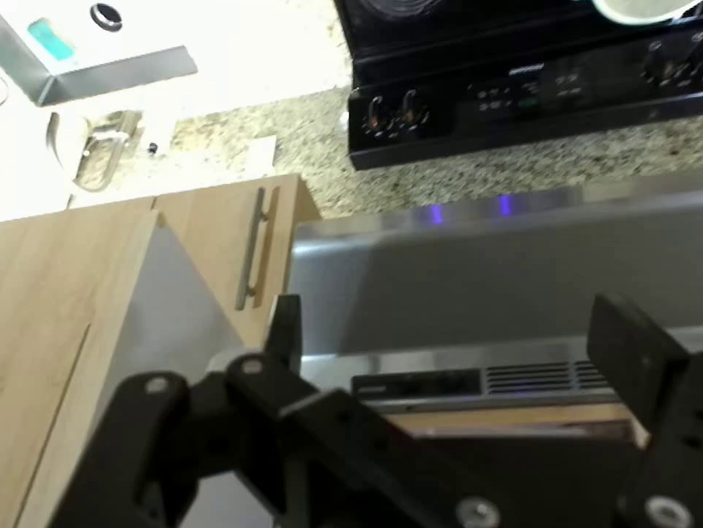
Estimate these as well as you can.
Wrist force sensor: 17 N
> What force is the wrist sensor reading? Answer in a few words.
17 N
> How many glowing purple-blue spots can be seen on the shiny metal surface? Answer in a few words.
Two spots
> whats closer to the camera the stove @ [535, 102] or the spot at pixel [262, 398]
The closer one is the spot at pixel [262, 398].
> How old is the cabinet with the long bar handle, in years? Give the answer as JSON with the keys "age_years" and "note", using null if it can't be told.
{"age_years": null, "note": "The cabinet's age can't be told from the photo."}
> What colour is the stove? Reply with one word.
Black
